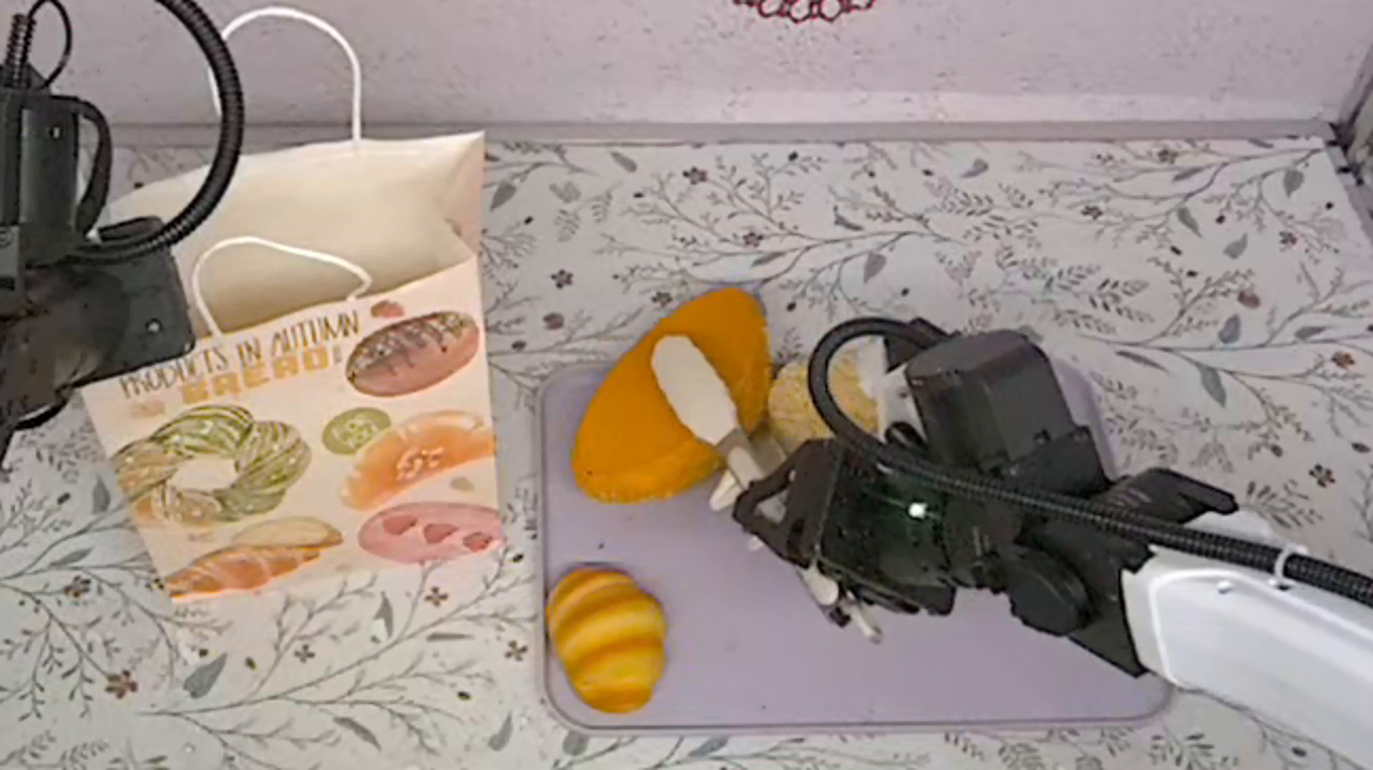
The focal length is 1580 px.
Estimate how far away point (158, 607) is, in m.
0.98
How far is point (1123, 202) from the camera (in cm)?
119.9
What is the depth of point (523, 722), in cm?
93.3
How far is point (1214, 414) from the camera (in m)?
1.08
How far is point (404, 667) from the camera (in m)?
0.96
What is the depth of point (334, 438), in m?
0.88
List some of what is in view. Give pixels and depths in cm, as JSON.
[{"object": "small striped croissant bun", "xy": [607, 626], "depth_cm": 92.9}]
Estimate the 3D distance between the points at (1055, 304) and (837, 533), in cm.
42.0
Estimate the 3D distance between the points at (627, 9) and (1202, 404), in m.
0.50
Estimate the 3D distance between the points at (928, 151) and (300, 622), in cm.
60.7
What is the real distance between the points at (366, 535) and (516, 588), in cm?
10.8
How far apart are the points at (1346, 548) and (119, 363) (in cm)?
77.7
